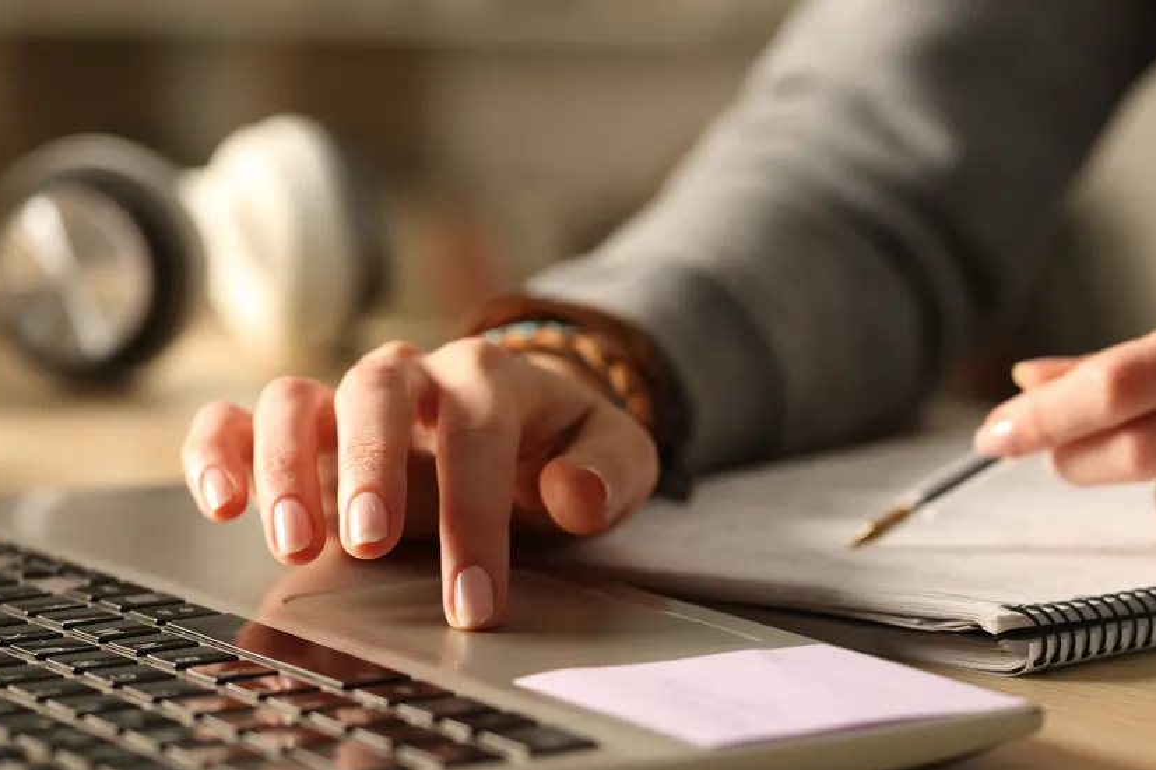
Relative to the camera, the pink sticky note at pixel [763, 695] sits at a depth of 46.8 centimeters.
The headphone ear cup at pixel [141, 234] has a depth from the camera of 89.0 centimeters.
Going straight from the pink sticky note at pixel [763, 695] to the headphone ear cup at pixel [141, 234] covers 47.8 centimeters.
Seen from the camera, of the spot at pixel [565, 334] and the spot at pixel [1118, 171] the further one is the spot at pixel [1118, 171].
